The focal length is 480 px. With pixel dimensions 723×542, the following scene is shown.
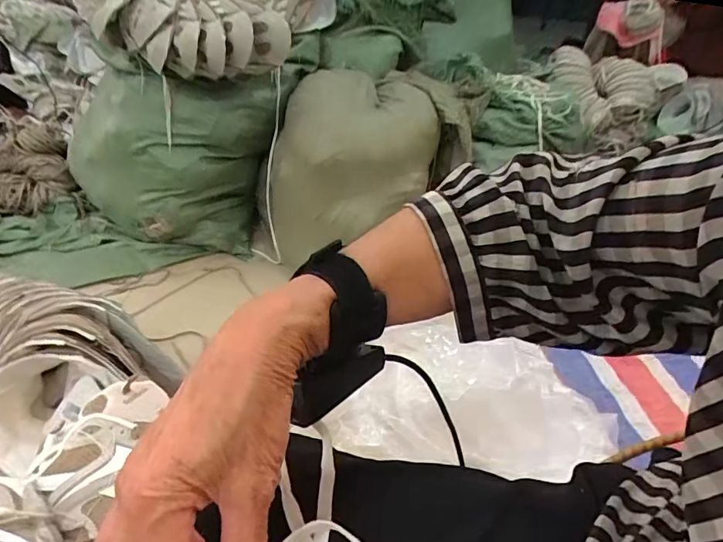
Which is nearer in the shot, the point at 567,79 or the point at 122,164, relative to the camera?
the point at 122,164

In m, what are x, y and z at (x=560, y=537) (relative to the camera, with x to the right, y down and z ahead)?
(0.123, 0.165, 0.296)

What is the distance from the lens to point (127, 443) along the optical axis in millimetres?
430

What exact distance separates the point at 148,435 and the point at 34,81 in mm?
2536

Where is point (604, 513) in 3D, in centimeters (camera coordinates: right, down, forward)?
(15.4, 15.4, 30.3)

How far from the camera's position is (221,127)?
45.75 inches

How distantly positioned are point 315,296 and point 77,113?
2.324m

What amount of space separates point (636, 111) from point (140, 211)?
5.221ft

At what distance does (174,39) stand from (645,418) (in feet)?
4.056

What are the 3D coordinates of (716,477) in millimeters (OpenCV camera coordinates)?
(166, 96, 223)

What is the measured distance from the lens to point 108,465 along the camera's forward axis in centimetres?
41.7

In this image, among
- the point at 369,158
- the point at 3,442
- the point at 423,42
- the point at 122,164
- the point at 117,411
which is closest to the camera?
the point at 117,411

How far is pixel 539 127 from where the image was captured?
1171 mm

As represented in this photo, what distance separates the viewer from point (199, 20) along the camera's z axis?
1.021 m

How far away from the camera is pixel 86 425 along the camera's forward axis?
0.430m

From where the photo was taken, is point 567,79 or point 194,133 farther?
point 567,79

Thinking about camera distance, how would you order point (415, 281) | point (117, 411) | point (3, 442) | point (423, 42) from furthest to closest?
point (423, 42) > point (3, 442) > point (117, 411) > point (415, 281)

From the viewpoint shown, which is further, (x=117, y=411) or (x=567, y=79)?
(x=567, y=79)

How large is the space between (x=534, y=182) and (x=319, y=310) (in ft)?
0.512

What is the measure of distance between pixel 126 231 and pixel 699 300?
1.354 m

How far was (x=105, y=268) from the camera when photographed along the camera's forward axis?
1.343 meters

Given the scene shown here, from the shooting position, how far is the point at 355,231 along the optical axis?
1149mm

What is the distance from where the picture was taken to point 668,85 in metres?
2.012
